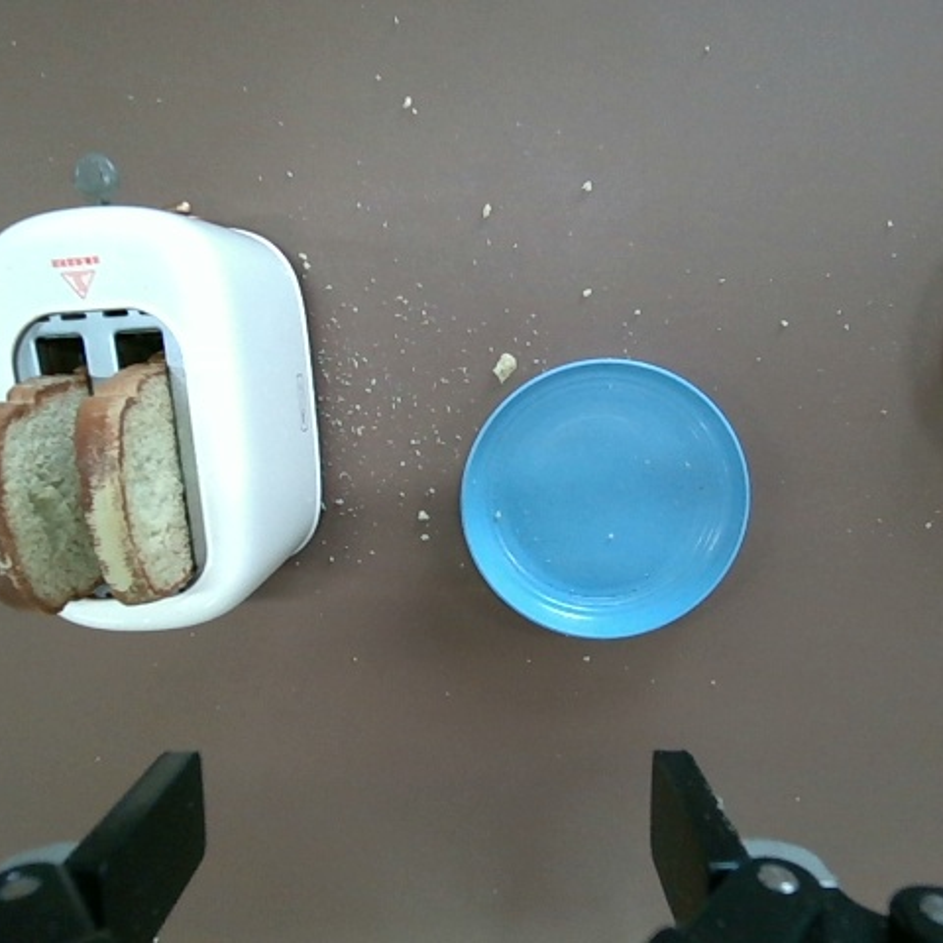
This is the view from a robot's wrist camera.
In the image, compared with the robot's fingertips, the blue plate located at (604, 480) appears higher.
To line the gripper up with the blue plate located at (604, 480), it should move 9.8cm to the right and 2.9cm up.
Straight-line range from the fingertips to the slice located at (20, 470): 27.0cm.
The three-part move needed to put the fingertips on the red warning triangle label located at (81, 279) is 18.4cm to the left, 14.1cm up and 21.8cm forward.
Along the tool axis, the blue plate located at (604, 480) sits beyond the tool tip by 37.7cm.
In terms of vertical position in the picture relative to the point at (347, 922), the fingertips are further up.
